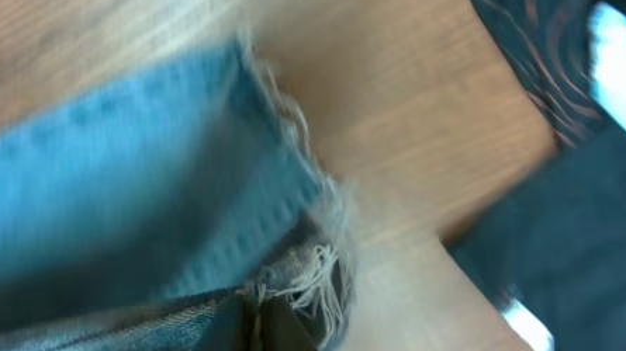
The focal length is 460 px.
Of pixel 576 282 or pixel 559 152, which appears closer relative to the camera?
pixel 559 152

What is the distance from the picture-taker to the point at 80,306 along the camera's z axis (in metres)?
0.260

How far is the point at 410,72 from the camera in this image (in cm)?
24.3

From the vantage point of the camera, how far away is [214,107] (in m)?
0.234

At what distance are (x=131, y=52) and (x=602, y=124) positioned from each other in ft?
0.821

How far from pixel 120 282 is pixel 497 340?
23.5cm

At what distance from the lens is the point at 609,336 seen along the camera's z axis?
0.310m

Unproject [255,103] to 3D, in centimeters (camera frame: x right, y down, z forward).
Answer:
(-3.1, -3.8, 23.6)

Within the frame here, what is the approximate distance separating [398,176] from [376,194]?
1.6cm

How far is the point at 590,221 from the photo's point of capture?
0.923 ft

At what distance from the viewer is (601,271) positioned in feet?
0.963

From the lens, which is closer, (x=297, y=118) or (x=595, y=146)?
(x=297, y=118)

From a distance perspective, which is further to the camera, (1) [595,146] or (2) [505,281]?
(2) [505,281]

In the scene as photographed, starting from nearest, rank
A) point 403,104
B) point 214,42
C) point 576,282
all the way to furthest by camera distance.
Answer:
1. point 214,42
2. point 403,104
3. point 576,282

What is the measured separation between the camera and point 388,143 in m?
0.254

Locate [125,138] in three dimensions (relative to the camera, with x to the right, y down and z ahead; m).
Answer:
(-0.100, -0.020, 0.232)

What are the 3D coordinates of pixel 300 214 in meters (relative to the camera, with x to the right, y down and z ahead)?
(-0.008, 0.021, 0.254)

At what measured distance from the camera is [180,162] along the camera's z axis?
0.240 meters

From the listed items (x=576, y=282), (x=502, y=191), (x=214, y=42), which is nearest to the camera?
(x=214, y=42)

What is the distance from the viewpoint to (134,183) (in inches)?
9.47

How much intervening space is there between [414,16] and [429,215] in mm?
111

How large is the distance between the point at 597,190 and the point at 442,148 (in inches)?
3.59

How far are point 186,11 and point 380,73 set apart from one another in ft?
0.341
